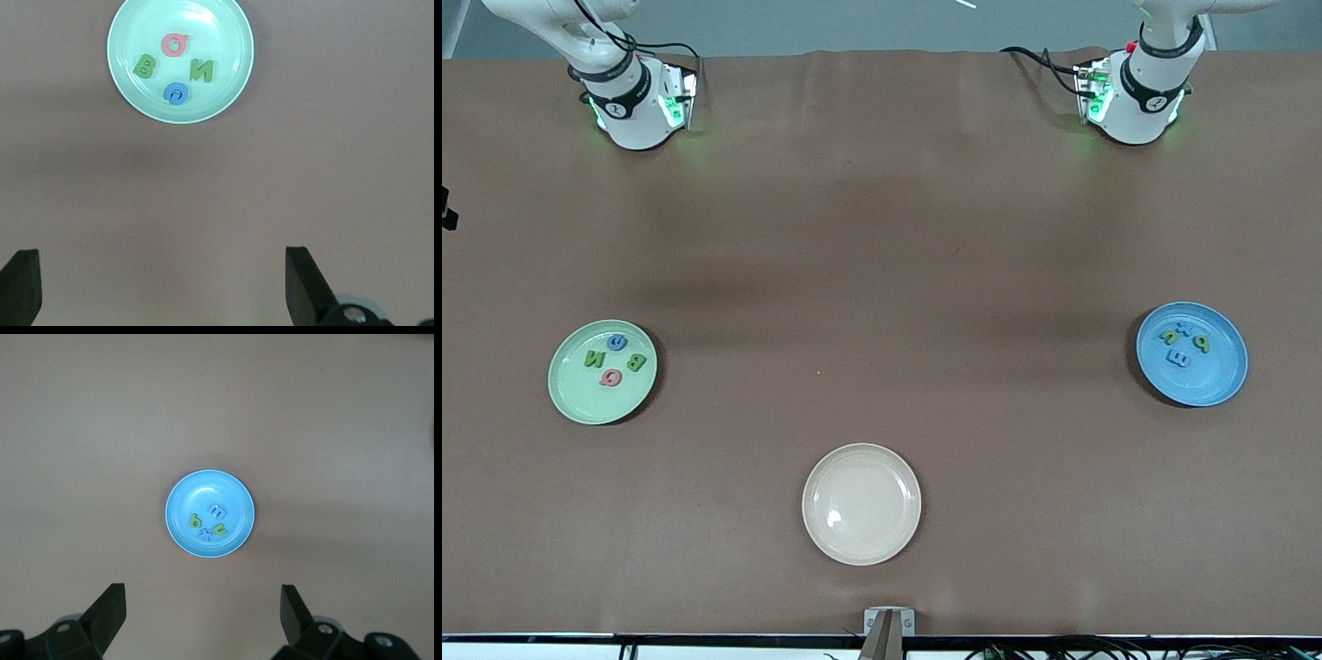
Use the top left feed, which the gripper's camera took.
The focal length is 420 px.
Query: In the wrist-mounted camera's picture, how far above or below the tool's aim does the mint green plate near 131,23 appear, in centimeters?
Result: up 12.2cm
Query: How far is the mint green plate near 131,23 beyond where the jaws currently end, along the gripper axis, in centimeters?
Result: approx. 42.3cm
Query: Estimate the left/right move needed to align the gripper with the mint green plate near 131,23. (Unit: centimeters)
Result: left 6.6cm
